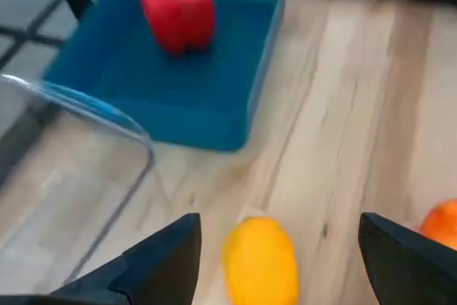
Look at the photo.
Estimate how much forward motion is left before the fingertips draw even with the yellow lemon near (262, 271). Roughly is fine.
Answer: Estimated 3 in.
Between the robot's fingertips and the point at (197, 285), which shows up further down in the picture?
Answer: The point at (197, 285) is further down in the picture.
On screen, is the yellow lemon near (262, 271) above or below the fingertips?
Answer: In the image, the yellow lemon near (262, 271) is below the fingertips.
